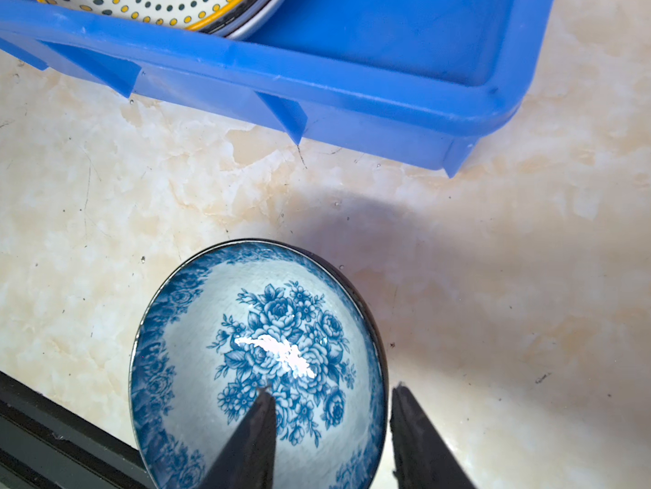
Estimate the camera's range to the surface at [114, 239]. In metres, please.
0.247 metres
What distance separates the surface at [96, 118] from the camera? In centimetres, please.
26.3 centimetres
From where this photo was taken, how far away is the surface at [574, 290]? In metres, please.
0.168 metres
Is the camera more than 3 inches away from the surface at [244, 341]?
yes
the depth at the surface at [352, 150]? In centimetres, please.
20.5 centimetres
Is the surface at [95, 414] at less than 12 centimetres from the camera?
no
